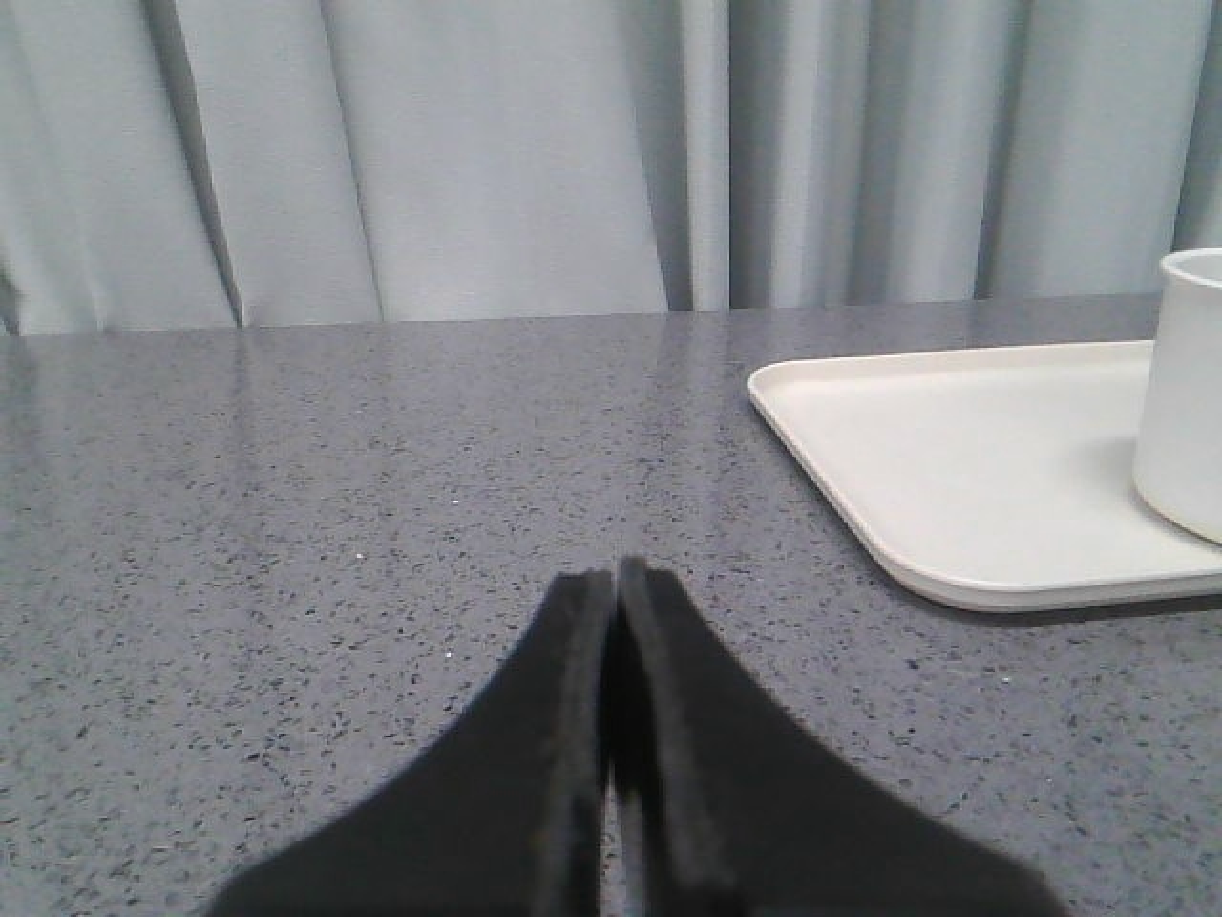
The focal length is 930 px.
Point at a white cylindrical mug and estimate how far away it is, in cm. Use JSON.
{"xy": [1177, 467], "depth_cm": 31.8}
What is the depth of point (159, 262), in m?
0.573
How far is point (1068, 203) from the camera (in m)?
0.635
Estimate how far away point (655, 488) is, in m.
0.367
